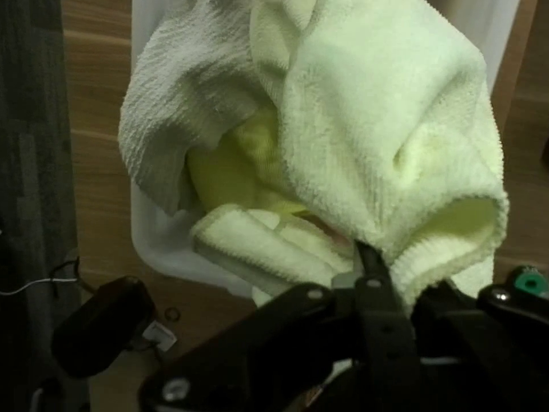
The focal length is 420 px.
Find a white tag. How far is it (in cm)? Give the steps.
Position in the image: (156, 333)
Opposite edges: (147, 327), (172, 345)
Size in pixels = √((172 - 147)² + (345 - 327)²) = 31 px
True size ≈ 6.4 cm
Distance from the camera = focal length × true size / size in pixels = 420 × 6.4 / 31 = 86.7 cm
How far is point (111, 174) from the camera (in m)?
0.762
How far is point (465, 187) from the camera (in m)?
0.141
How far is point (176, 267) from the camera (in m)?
0.388
